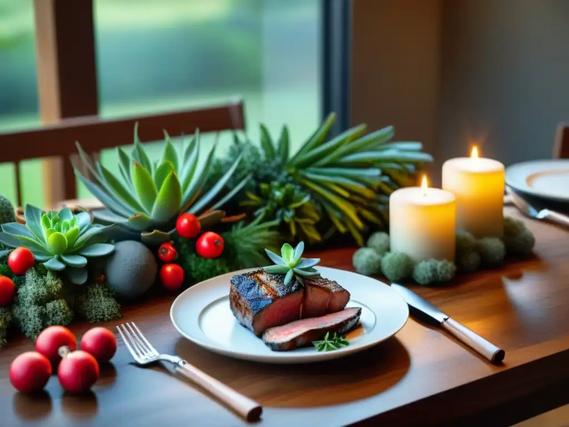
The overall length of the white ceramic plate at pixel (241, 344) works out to 26.3 centimeters.
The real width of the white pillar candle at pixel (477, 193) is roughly 6.9 centimeters.
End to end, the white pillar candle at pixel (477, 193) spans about 11.3 centimeters.
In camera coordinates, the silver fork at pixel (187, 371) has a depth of 110.6 centimeters.
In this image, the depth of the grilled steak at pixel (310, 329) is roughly 113.7 centimeters.
